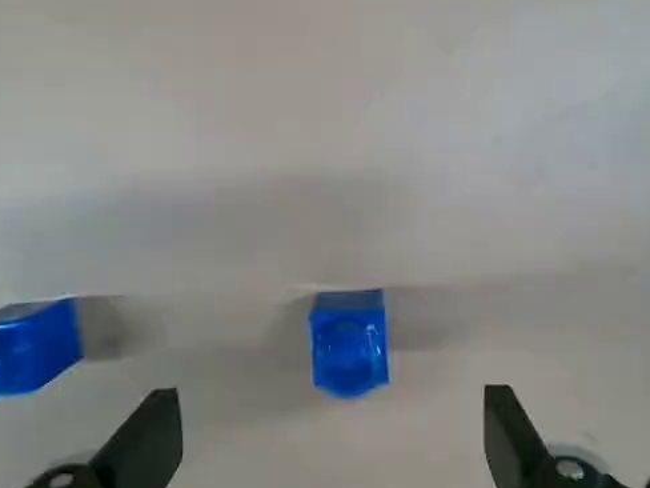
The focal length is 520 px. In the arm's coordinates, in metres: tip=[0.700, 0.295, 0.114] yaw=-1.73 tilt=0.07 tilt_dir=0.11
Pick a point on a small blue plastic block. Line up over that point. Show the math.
Small blue plastic block: at (346, 319)
Going straight down, the gripper lands at: (349, 328)
Error right in the picture ~ -0.001 m
Error up in the picture ~ 0.002 m
Picture right, in the arm's axes = (cos(yaw), sin(yaw)) = (cos(-1.73), sin(-1.73)) = (-0.159, -0.987)
Picture up, in the arm's axes = (-sin(yaw), cos(yaw)) = (0.987, -0.159)
Move = error right * picture right + error up * picture up = -0.001 * (-0.159, -0.987) + 0.002 * (0.987, -0.159) = (0.002, 0.001) m
Goal = tip + move = (0.700, 0.295) + (0.002, 0.001) = (0.702, 0.296) m
Distance to move = sqrt(0.002**2 + 0.001**2) = 0.002 m
Lined up already (within 0.02 m)? 0.002 < 0.02, so yes
